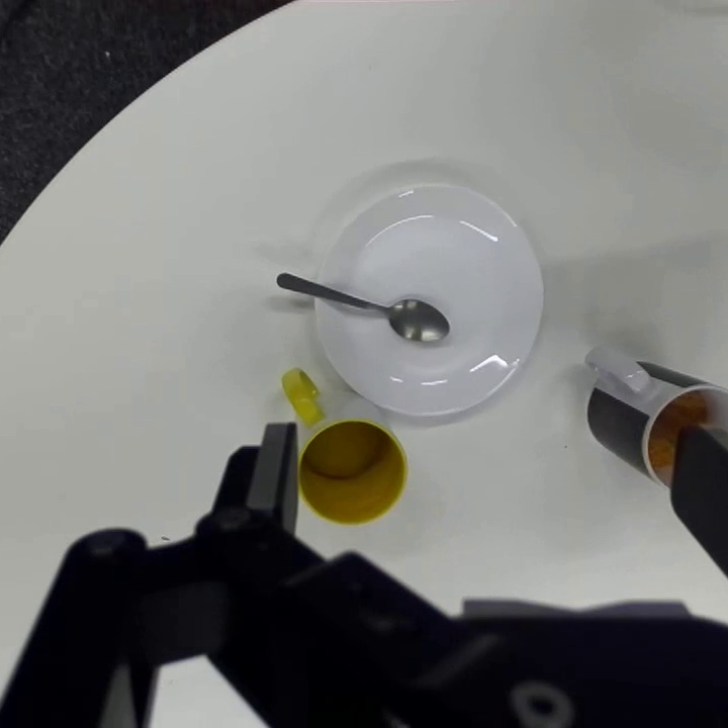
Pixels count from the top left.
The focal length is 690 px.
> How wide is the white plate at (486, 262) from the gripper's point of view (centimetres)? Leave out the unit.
19.1
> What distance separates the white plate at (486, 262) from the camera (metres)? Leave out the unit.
0.574
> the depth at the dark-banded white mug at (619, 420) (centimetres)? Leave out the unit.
55.5
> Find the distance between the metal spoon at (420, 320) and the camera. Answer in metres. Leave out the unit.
0.576
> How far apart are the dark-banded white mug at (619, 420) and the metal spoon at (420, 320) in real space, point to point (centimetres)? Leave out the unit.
17.9
